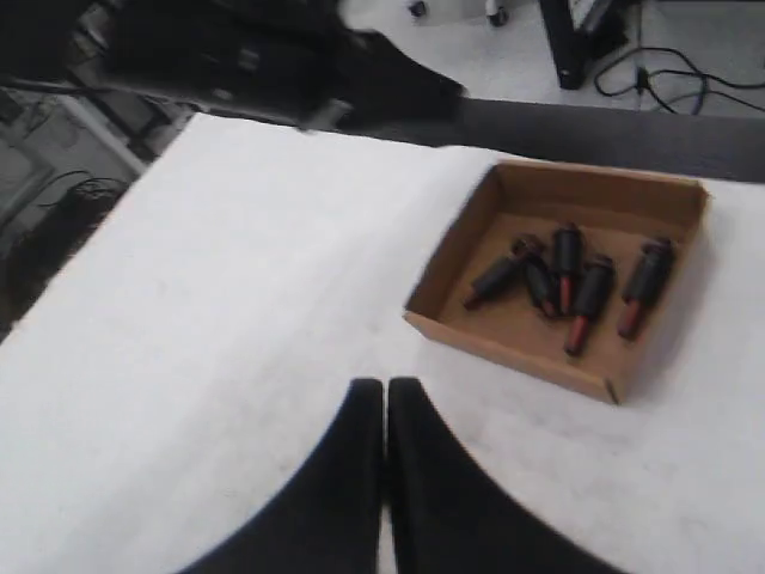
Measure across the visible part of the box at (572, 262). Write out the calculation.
True span ≈ 16.0 cm
Opposite edges: (454, 220), (667, 297)
Apparent span = √((667 - 454)² + (297 - 220)²) = 226 px
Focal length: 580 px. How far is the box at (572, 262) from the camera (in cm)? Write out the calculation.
Distance from the camera = focal length × true span / apparent span = 580 × 16.0 / 226 = 41.1 cm
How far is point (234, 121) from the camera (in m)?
0.767
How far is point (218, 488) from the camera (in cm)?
45.5
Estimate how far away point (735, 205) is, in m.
0.405
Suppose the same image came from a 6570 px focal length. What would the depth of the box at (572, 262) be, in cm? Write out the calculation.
Distance from the camera = focal length × true span / apparent span = 6570 × 16.0 / 226 = 465.1 cm
